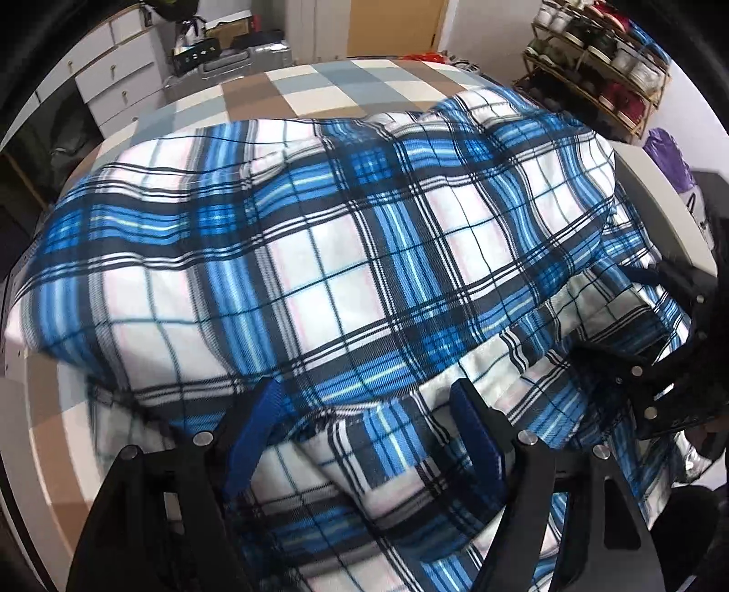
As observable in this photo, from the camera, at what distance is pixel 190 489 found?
4.7 cm

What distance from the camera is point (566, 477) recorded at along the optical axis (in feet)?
0.17

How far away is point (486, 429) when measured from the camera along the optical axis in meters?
0.08

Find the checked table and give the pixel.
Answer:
(319, 87)

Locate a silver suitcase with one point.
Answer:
[246, 55]

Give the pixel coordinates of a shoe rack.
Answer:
[602, 59]

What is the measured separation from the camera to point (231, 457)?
0.06m

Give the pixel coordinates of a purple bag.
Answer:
[670, 155]

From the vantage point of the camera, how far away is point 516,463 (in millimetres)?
61

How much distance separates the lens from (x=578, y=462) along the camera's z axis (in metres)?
0.06

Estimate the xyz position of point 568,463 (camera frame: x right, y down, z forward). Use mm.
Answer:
(59, 45, 55)

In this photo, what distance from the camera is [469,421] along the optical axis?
0.291ft

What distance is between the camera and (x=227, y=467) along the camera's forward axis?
60mm
